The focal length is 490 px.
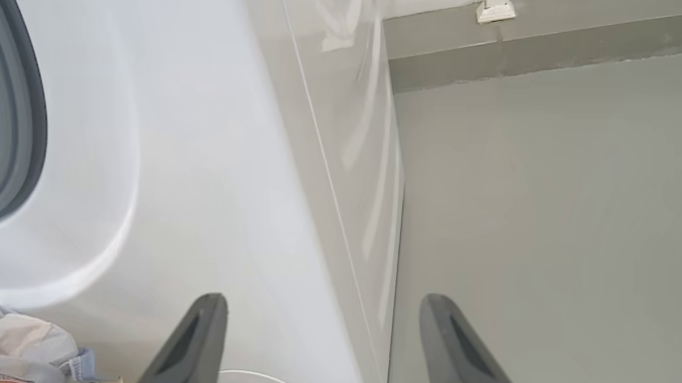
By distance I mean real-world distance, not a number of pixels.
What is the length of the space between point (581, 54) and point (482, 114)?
0.701ft

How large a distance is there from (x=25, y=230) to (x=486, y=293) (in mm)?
466

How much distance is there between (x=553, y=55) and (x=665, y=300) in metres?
0.533

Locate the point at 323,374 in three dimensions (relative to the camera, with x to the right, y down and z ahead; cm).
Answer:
(-1.4, 14.8, 38.6)

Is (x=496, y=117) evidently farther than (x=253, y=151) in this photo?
Yes

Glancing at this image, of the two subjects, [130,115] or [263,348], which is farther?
[263,348]

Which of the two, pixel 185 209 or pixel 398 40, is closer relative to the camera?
pixel 185 209

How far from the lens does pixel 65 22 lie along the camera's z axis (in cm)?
24.2

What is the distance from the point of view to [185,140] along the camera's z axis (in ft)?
0.839

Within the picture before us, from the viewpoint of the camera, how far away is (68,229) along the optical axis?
341 mm

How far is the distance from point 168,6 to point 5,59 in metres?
0.120

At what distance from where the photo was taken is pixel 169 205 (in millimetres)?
288

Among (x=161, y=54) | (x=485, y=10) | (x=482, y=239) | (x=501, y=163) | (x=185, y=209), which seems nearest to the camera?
(x=161, y=54)

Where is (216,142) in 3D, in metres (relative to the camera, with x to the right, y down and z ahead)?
(-0.065, -0.026, 0.254)

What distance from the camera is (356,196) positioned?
0.399m

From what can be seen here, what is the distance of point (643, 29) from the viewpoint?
859mm

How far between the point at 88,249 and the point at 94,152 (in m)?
0.090

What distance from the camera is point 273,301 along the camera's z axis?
0.334 metres

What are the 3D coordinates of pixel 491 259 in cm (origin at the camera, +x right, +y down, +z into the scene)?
(18.2, 8.3, 60.0)

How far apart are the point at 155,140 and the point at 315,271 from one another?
0.407 ft

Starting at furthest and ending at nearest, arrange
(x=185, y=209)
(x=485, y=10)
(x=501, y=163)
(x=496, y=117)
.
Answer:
1. (x=485, y=10)
2. (x=496, y=117)
3. (x=501, y=163)
4. (x=185, y=209)

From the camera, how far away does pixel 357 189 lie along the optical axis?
40.1 cm

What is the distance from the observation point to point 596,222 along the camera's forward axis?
2.001 feet
